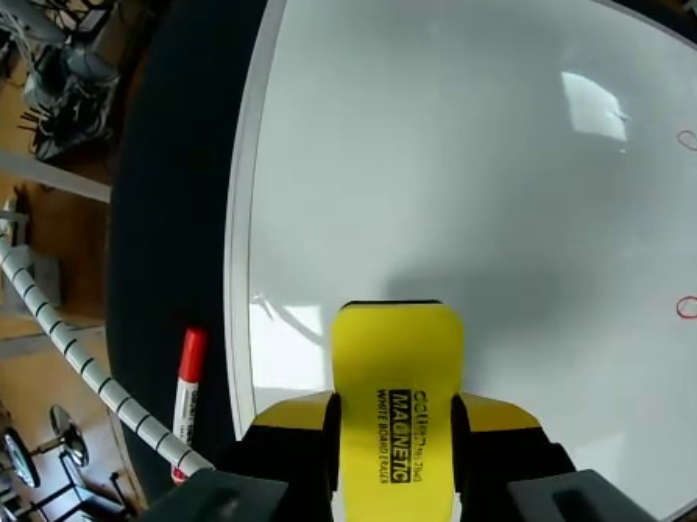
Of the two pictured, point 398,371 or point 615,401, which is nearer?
point 398,371

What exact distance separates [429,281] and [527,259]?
6.4 cm

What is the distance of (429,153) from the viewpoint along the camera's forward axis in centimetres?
19.1

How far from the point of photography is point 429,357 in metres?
0.105

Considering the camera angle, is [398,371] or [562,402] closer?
[398,371]

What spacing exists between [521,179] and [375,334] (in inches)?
5.76

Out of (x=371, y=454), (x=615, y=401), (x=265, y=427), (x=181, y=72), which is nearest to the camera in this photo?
(x=265, y=427)

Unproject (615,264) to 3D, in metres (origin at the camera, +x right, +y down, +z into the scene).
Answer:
(0.181, 0.003, 0.171)

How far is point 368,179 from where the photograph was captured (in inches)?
7.66

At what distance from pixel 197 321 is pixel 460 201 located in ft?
0.626

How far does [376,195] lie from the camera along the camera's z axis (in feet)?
0.635

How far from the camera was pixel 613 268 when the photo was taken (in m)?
0.172

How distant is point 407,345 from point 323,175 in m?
0.128

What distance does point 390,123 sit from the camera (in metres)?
0.195

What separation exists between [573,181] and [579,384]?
0.140 meters

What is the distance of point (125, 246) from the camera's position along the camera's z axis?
0.224 meters

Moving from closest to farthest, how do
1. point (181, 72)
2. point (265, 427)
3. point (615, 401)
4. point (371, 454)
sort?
point (265, 427) < point (371, 454) < point (615, 401) < point (181, 72)

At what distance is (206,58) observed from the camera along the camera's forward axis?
22.1 centimetres

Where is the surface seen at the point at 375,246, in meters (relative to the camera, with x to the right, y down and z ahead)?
(0.015, -0.008, 0.192)

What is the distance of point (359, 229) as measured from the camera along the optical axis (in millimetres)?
194

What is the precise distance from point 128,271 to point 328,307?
0.556ft

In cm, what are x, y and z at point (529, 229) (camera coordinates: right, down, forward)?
(11.1, -1.9, 18.1)

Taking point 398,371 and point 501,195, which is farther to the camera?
point 501,195
